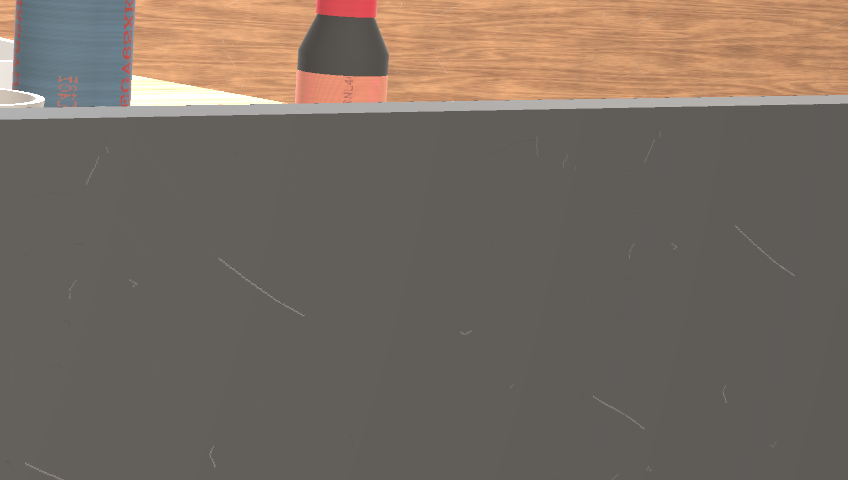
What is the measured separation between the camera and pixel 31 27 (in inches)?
46.51

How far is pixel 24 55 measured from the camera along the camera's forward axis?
118.6cm

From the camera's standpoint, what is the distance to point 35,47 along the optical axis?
3.874ft

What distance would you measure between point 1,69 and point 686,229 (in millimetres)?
591

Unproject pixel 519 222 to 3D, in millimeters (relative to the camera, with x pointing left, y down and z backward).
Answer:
(-24, -4, -672)

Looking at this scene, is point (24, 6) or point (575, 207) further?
point (24, 6)

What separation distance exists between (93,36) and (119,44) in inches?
0.57

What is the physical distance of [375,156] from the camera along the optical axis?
638mm

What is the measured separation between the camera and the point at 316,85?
1.296 meters

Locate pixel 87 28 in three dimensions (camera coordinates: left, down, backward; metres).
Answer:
(0.148, -0.093, -1.177)

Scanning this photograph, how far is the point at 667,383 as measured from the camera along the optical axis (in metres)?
0.717

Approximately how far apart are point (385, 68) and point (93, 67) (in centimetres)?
17.9

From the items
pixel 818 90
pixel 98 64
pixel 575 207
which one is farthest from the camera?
pixel 818 90

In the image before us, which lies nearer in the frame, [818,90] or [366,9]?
[366,9]

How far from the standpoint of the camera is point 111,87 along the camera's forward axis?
1188mm

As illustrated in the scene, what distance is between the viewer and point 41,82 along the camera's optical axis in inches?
46.50

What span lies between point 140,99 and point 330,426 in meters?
1.104

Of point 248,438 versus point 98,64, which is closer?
point 248,438

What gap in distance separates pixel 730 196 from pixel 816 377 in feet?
0.223

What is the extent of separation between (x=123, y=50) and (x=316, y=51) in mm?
132

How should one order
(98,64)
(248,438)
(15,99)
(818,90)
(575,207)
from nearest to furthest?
(248,438) < (575,207) < (15,99) < (98,64) < (818,90)

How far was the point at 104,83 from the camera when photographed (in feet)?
3.888

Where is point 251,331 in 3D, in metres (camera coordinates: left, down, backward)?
(0.040, 0.021, -0.621)
